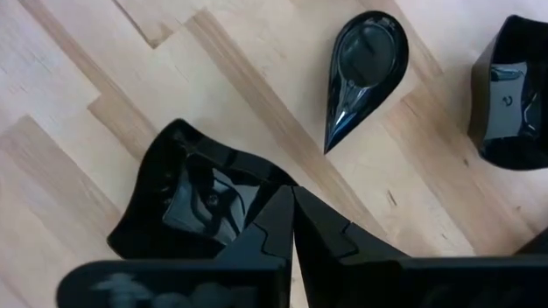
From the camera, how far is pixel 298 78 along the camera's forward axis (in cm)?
18.6

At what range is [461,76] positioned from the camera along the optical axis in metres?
0.19

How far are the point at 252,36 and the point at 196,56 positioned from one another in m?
0.04

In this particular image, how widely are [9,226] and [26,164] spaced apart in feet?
0.14

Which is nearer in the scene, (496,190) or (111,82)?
(111,82)

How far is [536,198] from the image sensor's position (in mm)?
206

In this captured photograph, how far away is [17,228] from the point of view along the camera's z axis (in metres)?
0.18

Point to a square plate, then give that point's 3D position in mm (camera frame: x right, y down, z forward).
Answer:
[199,203], at (-48, 32, 184)

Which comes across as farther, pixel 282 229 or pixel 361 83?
pixel 361 83

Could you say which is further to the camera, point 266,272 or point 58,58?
point 58,58

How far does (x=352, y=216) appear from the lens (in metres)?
0.20

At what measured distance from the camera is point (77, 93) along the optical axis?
17.7 centimetres

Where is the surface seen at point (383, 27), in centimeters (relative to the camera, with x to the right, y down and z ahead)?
(6.8, -7.8, 17.6)

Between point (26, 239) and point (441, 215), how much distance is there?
28.3 cm

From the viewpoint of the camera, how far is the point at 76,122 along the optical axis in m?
0.18

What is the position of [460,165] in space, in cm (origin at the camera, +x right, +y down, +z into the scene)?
(13.0, 0.8, 19.9)

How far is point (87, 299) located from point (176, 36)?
6.83 inches

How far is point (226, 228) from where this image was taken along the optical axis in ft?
0.61
